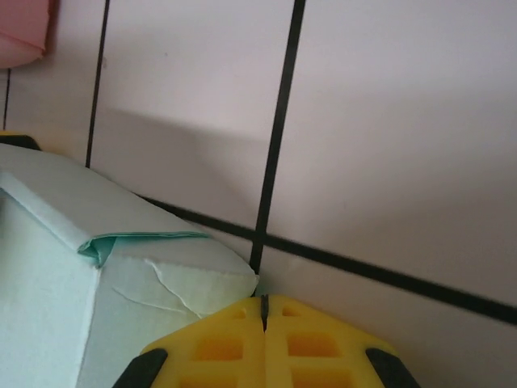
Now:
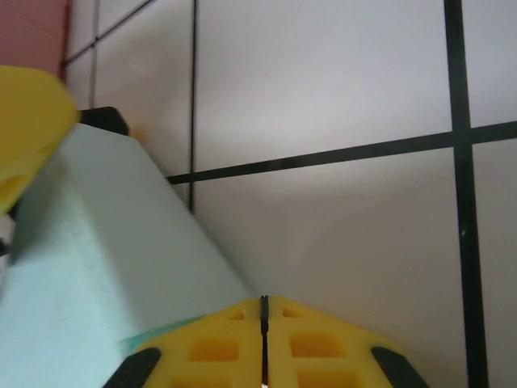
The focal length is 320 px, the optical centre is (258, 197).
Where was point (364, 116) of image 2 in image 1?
out of view
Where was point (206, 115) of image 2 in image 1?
[298, 158]
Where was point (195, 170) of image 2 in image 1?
[267, 229]
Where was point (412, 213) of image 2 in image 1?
out of view
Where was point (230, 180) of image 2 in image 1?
[326, 270]
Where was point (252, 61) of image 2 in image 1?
[403, 105]
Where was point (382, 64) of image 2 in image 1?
out of view
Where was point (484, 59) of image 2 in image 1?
out of view
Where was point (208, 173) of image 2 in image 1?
[288, 243]
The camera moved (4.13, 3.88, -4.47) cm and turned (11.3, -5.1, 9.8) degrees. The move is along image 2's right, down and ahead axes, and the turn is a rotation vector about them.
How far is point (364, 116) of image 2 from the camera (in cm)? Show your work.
Same point in image 1: out of view, so can't triangulate
Depth ≈ 9.3 cm
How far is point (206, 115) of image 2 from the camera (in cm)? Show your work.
Same point in image 1: (298, 158)
Lens distortion: small
Without the rotation = (298, 158) rotated by (-11.3, 5.1, -9.8) degrees = (325, 212)
Shift in x = 325 - 206 = 119 px
Pixels from centre = 325 - 258 = 67 px
Depth = (focal length · move right - pixels from centre · move ahead) / shift = (320 · 4.13 - 67 · (-4.47)) / 119 = (1321.6 - (-299.49)) / 119 = 1621.09 / 119 = 13.6 cm
